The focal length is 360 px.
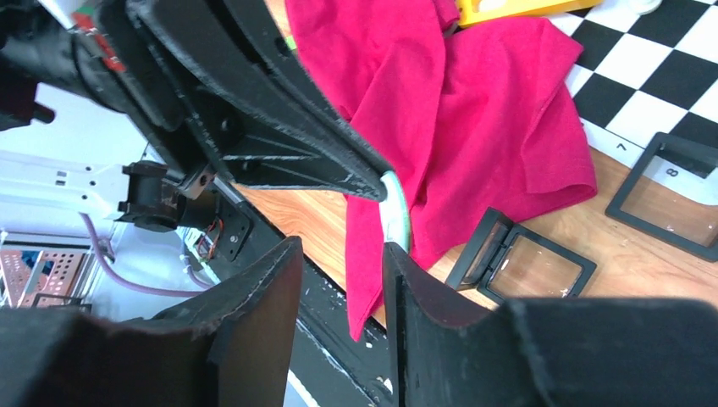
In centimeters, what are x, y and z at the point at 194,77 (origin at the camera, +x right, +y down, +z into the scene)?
(-6.2, -4.8, 14.0)

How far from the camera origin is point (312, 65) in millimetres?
421

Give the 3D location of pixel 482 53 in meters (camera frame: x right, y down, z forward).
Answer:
(0.122, -0.142, 0.349)

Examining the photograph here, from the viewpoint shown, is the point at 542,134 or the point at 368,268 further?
the point at 368,268

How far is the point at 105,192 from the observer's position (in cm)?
42.8

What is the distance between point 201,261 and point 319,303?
0.250m

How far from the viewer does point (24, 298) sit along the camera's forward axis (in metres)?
0.724

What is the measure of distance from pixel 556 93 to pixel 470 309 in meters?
0.297

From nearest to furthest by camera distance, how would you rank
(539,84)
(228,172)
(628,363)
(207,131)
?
1. (628,363)
2. (207,131)
3. (228,172)
4. (539,84)

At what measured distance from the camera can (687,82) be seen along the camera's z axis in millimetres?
272

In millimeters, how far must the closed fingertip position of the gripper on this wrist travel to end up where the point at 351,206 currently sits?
247

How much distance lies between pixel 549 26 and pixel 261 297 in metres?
0.348

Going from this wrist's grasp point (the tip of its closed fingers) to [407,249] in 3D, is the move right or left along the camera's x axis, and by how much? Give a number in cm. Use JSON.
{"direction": "right", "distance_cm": 2.9}

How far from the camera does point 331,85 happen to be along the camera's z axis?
0.402 m

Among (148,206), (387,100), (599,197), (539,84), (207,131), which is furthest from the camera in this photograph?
(148,206)

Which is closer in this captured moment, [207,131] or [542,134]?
[207,131]

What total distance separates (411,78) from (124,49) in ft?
0.952

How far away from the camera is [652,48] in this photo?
288mm

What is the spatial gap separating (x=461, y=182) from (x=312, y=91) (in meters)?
0.202

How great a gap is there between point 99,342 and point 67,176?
18.72 inches

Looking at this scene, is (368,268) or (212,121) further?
(368,268)

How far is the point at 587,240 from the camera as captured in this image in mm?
292

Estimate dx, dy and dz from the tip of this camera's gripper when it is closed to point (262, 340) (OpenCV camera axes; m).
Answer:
(-0.017, 0.016, -0.062)

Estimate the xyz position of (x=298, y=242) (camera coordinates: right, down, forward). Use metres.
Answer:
(-0.022, 0.016, 0.138)

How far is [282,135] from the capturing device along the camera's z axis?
168 mm

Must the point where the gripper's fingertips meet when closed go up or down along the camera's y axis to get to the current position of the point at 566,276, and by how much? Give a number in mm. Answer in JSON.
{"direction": "down", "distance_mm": 44}

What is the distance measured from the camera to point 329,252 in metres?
0.441
